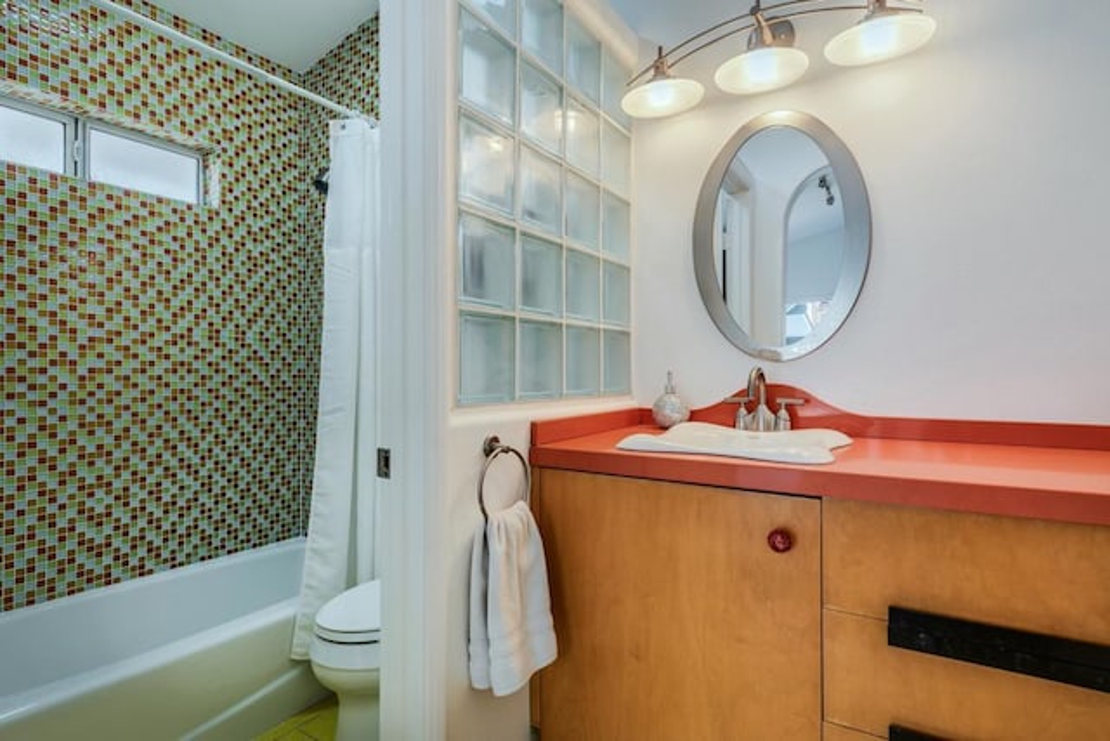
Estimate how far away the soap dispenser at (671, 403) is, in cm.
163.9
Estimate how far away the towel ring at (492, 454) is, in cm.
112.8
